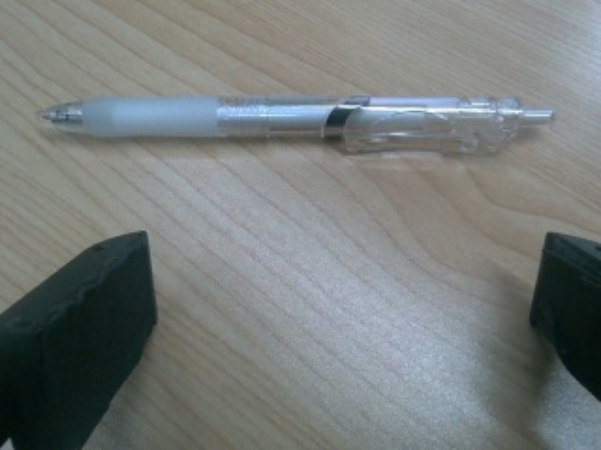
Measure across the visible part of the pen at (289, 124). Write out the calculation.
Physical size ≈ 14.5 cm
Opposite edges: (47, 124), (545, 124)
Apparent size = 545 − 47 = 498 px
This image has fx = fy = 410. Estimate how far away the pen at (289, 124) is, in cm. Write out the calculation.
Depth = focal length × physical size ÷ apparent size = 410 × 14.5 ÷ 498 = 11.9 cm
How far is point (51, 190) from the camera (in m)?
0.12
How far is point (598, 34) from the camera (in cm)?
14.3
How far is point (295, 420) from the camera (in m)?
0.09
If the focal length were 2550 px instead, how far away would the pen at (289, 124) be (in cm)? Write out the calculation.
Depth = focal length × physical size ÷ apparent size = 2550 × 14.5 ÷ 498 = 74.2 cm
